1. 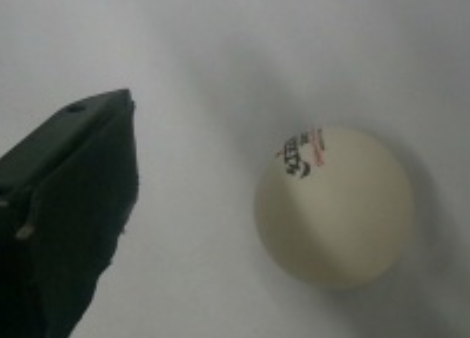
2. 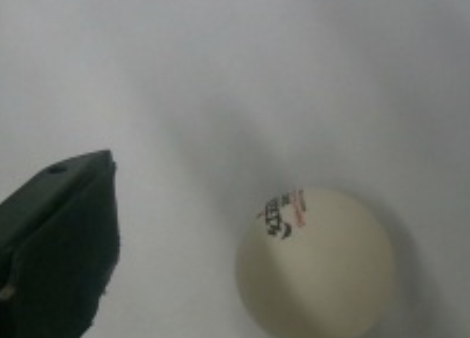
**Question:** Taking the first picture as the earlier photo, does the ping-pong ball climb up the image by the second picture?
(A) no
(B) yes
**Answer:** (A) no

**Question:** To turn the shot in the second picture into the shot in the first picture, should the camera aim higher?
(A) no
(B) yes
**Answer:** (A) no

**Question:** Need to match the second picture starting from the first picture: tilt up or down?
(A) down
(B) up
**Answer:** (B) up

